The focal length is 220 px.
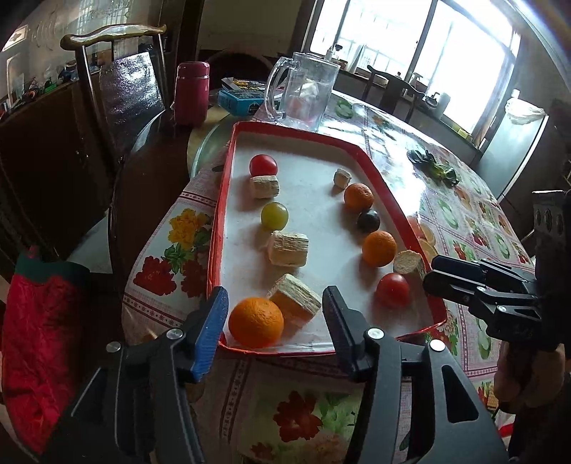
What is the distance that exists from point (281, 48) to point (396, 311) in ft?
5.894

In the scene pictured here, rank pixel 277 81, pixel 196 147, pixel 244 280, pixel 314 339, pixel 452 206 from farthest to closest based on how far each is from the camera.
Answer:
pixel 452 206 → pixel 196 147 → pixel 277 81 → pixel 244 280 → pixel 314 339

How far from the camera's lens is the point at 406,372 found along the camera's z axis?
0.200 ft

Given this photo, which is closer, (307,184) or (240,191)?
(240,191)

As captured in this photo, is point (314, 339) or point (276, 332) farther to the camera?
point (314, 339)

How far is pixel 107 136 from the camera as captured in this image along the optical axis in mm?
409

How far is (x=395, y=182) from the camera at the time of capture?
34.7 cm

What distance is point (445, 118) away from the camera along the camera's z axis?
1.243 m

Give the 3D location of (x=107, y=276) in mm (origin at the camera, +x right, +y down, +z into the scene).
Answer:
(-365, 93, 372)

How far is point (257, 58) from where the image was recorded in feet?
4.197

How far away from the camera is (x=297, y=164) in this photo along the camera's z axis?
29.5 centimetres

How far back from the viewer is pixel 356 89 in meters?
1.261

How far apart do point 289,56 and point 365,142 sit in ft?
4.601

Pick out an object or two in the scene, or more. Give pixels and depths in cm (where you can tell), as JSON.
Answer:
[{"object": "maroon flask", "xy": [192, 94], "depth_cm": 33.7}, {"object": "cob chunk", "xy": [294, 303], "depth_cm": 14.0}, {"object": "orange", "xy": [256, 322], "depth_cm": 12.1}, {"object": "glass mug", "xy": [307, 96]}, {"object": "wooden chair", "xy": [118, 89], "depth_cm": 36.3}, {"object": "red-rimmed tray", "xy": [221, 200], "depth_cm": 18.2}]

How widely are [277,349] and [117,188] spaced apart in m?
0.287

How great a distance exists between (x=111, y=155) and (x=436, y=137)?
2.040 meters

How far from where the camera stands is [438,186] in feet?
1.333

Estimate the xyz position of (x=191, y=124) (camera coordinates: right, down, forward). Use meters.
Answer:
(-0.170, -0.223, 0.386)
